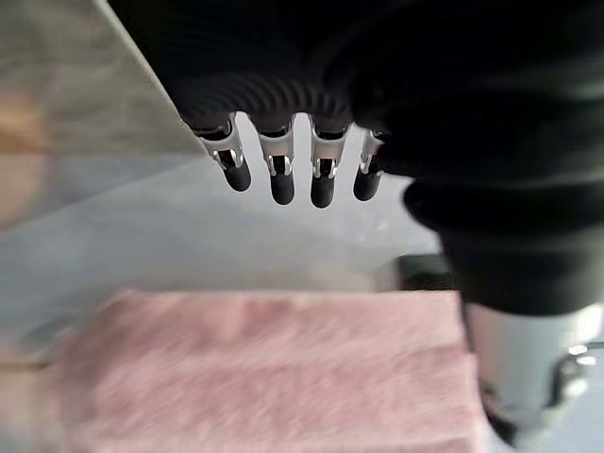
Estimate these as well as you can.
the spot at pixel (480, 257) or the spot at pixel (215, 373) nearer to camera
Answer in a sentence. That would be the spot at pixel (480, 257).
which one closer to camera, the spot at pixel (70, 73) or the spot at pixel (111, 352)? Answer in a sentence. That's the spot at pixel (70, 73).
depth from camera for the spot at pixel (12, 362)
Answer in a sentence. I'd say 304 mm.
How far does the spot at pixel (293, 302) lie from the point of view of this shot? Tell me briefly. Roughly 264 mm.
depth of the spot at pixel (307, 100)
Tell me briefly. Depth: 78 mm.
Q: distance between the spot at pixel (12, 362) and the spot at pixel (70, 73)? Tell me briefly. Around 311 mm, point to point.
